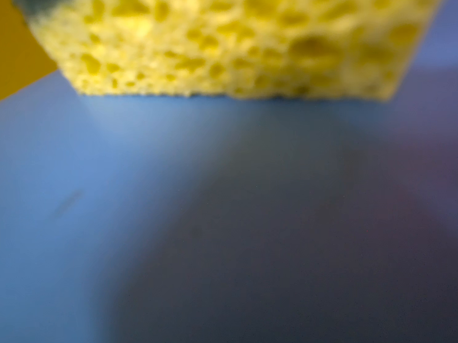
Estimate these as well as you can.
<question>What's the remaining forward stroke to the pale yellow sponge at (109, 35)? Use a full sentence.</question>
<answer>The forward distance from the fingertips along the gripper's axis to the pale yellow sponge at (109, 35) is 1.7 cm.</answer>
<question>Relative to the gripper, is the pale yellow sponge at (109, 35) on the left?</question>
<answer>Yep.</answer>
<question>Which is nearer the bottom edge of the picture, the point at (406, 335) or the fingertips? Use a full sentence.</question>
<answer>The point at (406, 335) is nearer the bottom of the picture than the fingertips.</answer>
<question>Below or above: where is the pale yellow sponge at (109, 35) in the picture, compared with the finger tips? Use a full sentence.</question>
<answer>The pale yellow sponge at (109, 35) appears above the finger tips in the picture.</answer>
